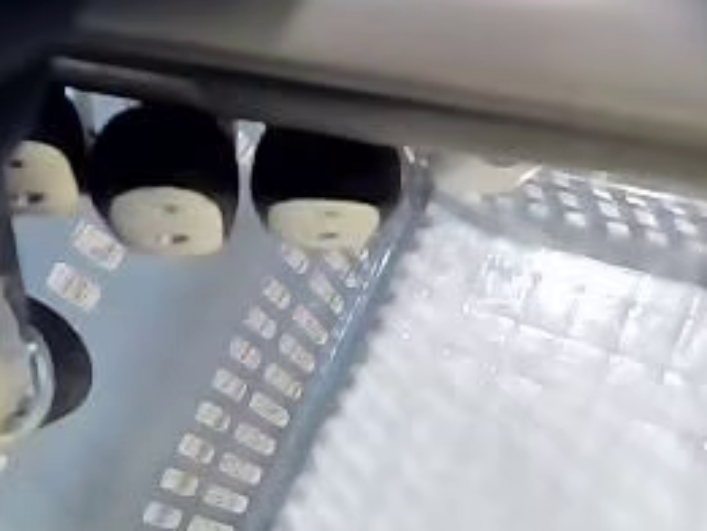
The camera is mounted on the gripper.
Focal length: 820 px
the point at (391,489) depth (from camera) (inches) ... 14
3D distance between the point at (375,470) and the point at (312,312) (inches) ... 3
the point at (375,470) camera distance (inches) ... 14
